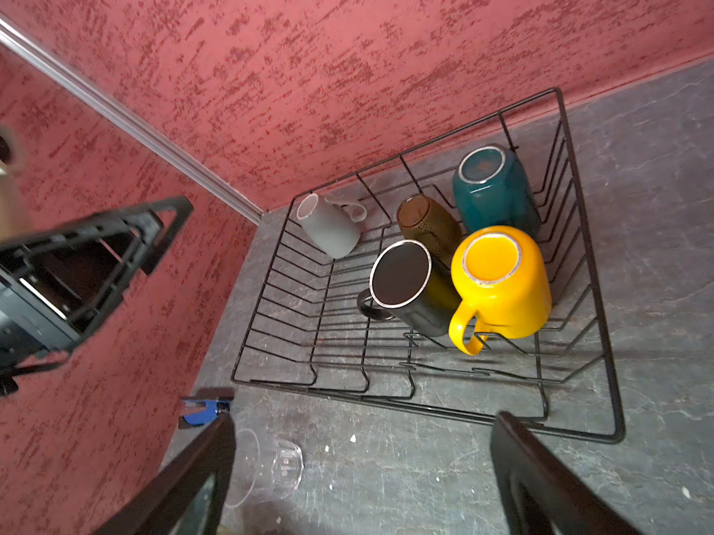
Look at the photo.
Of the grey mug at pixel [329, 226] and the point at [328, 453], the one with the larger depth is the grey mug at pixel [329, 226].
